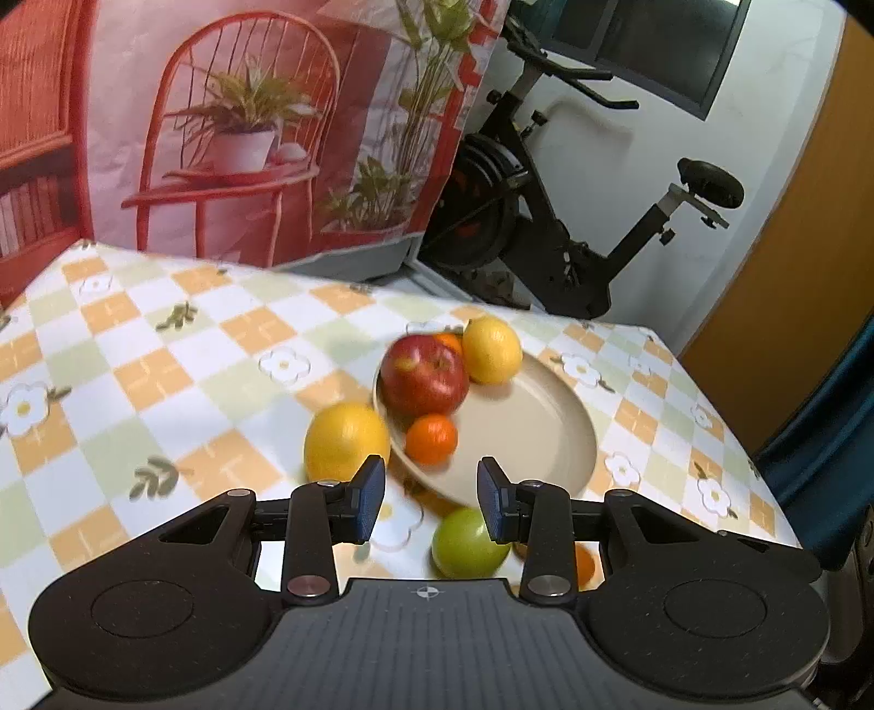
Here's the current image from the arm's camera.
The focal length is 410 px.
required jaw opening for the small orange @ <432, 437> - 1.4 in
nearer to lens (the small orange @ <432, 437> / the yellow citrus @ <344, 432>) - the yellow citrus
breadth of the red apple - 2.4 in
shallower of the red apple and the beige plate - the red apple
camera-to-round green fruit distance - 8.5 in
